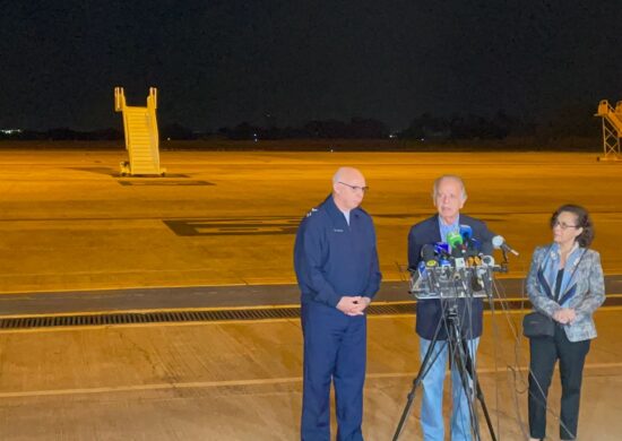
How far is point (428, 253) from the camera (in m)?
4.30
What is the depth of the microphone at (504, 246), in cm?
439.1
